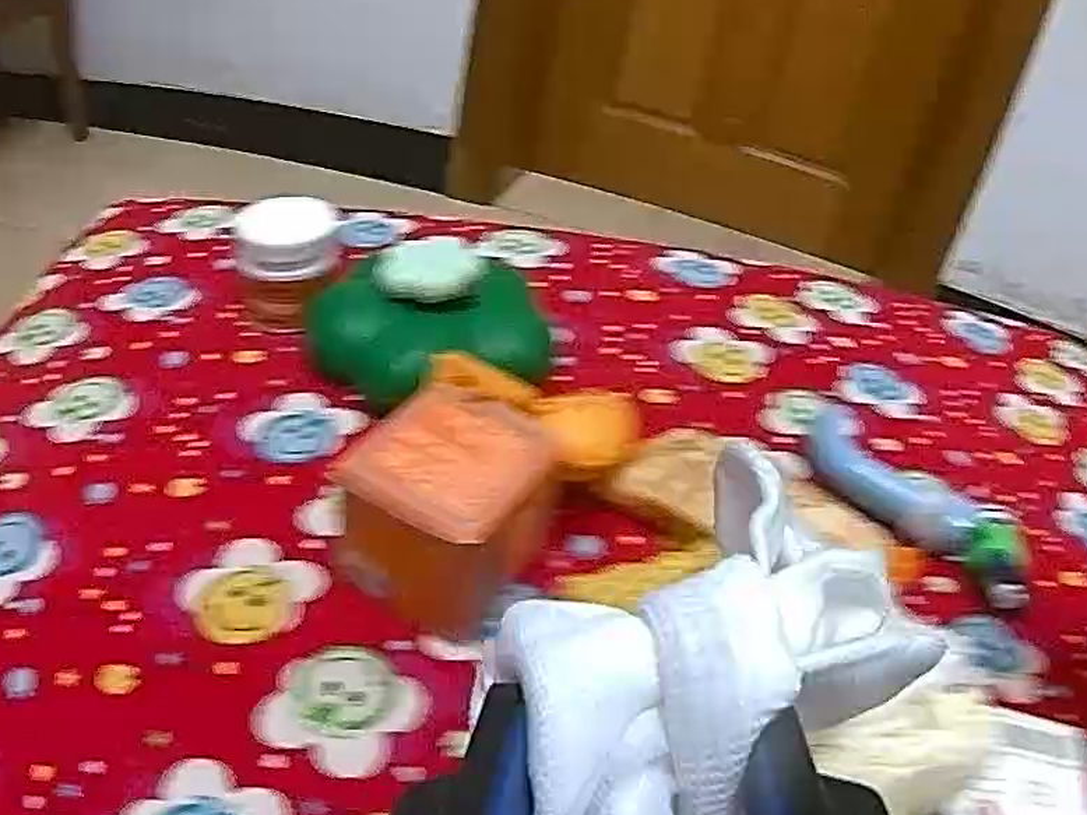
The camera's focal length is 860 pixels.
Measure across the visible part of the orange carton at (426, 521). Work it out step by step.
Actual size: about 6.3 cm
Edges: (377, 594), (507, 405)
Size in the image = sqrt((507 - 377)^2 + (594 - 405)^2) = 229 px
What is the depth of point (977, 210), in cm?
144.7
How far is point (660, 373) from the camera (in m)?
0.343
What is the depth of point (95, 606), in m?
0.206
